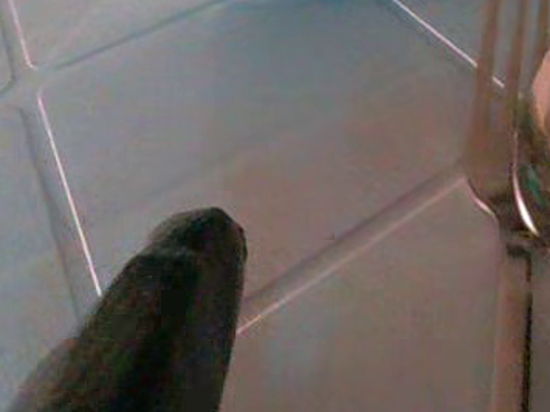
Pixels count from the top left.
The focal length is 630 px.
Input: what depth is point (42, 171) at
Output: 16.8cm.
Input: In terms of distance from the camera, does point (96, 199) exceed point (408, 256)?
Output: Yes.
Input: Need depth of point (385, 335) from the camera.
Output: 11.6cm.
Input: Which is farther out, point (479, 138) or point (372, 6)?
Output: Point (372, 6).
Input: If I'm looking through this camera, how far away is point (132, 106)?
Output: 18.2cm.
